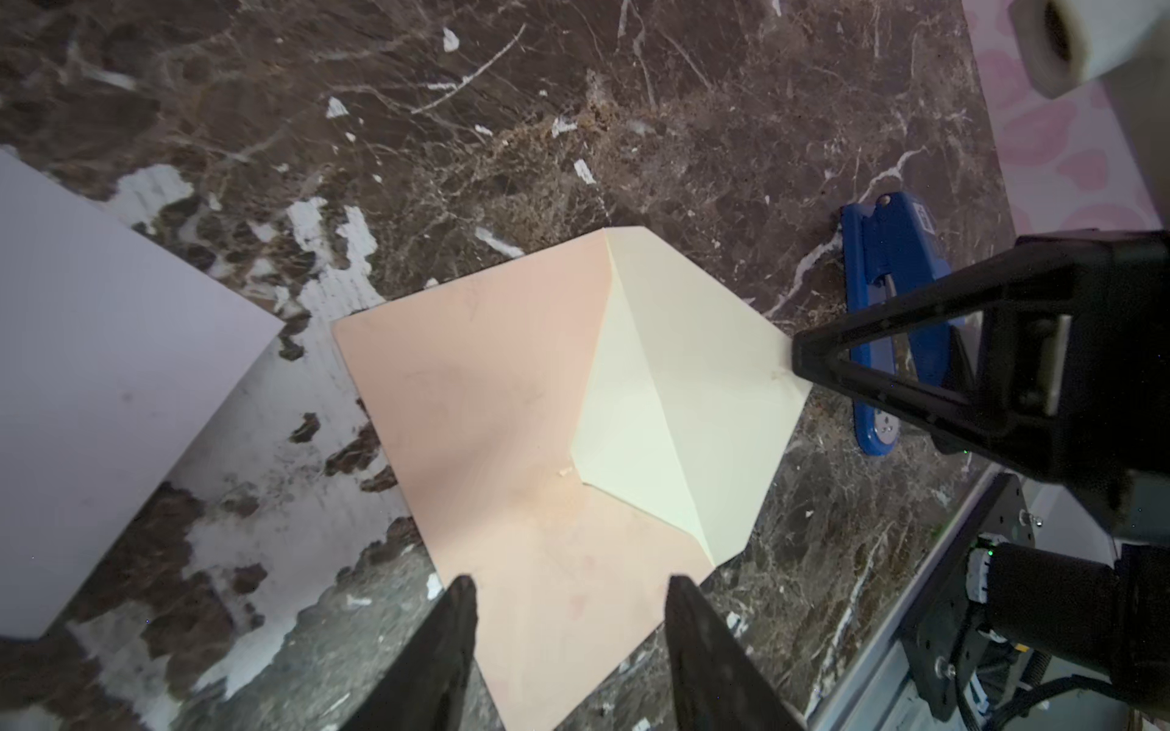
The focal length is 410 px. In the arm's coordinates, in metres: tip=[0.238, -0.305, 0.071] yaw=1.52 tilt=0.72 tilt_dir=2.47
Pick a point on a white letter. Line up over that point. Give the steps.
White letter: pixel (95, 318)
Going straight down, the gripper lands at: (485, 529)
Gap right in the image ≈ -0.106 m
Gap up in the image ≈ 0.065 m
Image right, in the arm's axes = (cos(yaw), sin(yaw)) = (cos(1.52), sin(1.52)) = (0.051, 0.999)
Image up, in the arm's axes = (-sin(yaw), cos(yaw)) = (-0.999, 0.051)
Move = gap right × image right + gap up × image up = -0.106 × (0.051, 0.999) + 0.065 × (-0.999, 0.051) = (-0.070, -0.103) m
Goal = tip + move = (0.238, -0.305) + (-0.070, -0.103) = (0.168, -0.408) m
Distance to move = √((-0.070)² + (-0.103)²) = 0.125 m
Lined up already (within 0.02 m)? 0.125 ≥ 0.02, so no
